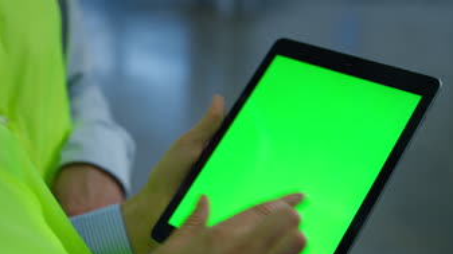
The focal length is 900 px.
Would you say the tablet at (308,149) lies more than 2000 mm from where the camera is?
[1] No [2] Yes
[1]
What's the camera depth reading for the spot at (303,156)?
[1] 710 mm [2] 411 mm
[1]
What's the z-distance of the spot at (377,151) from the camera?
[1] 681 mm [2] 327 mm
[1]
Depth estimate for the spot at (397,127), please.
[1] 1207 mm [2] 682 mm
[2]
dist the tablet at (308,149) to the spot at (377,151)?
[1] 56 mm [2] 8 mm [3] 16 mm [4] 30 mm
[1]
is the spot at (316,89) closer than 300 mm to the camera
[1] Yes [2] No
[2]
